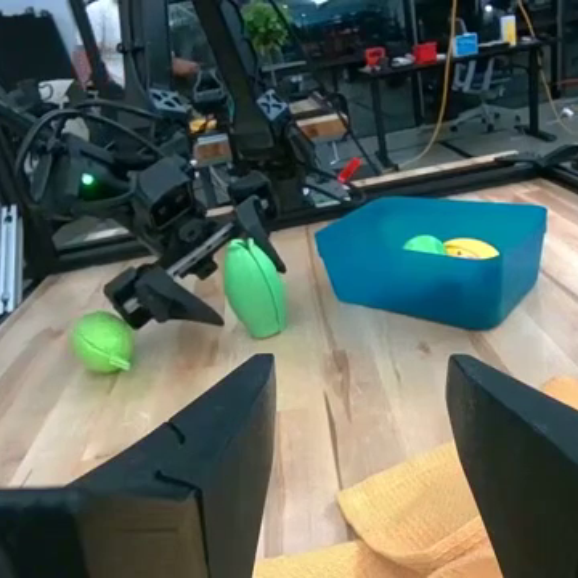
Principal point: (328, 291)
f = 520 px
<question>Write the position of the lime toy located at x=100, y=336 relative to the camera as x, y, z, in inches, using the axes x right, y down, z forward.</question>
<answer>(-7.7, 1.7, 18.0)</answer>
